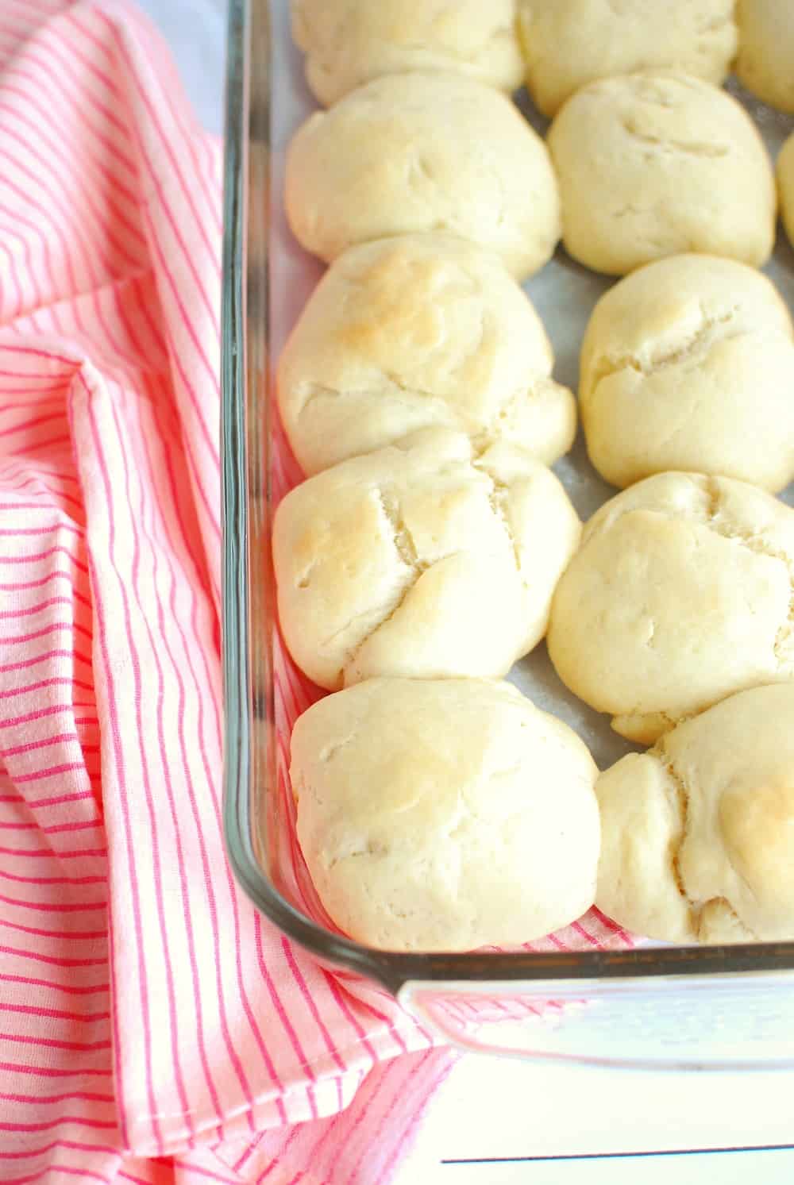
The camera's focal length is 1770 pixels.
Q: In three-dimensional space, how far apart are point x=307, y=756 and the dinner roll near x=445, y=814?
A: Around 3.5 cm
Q: How far does the dinner roll near x=445, y=814 lie from the point of view of this shot?
A: Around 36.1 cm
Q: what is distance between point x=302, y=1018 and point x=472, y=654
A: Around 8.7 cm
Q: Report the depth value at point x=307, y=756.
A: Around 37.8 cm
Q: From this vantage point, how far off is point x=334, y=362?
A: Around 43.1 cm
